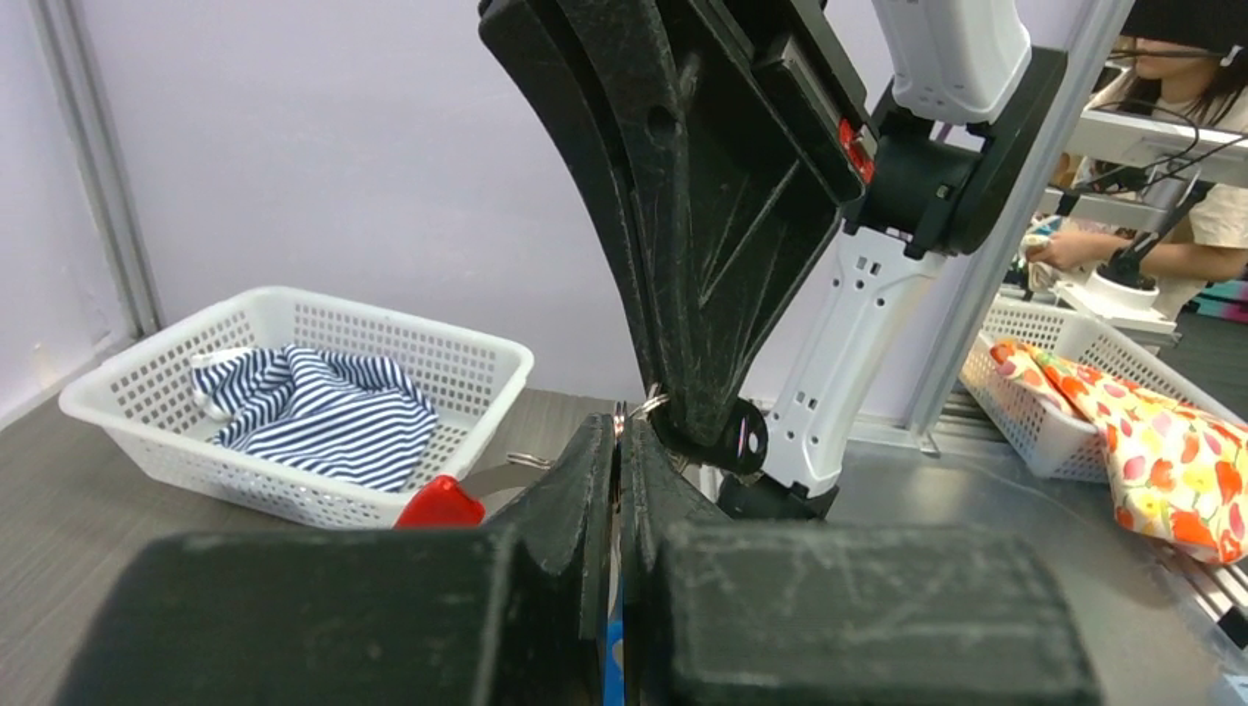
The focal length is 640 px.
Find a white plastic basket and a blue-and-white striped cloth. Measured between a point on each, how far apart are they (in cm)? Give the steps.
White plastic basket: at (470, 368), depth ≈ 70.1 cm
Blue-and-white striped cloth: at (327, 412), depth ≈ 62.8 cm
Difference across the image ≈ 13.2 cm
Depth difference = 70.1 − 62.8 = 7.3 cm
Distance = √(difference across the image² + depth difference²) = √(13.2² + 7.3²) = 15.1 cm
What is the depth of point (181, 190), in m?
0.74
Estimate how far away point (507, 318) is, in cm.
80.4
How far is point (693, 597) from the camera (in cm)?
3.3
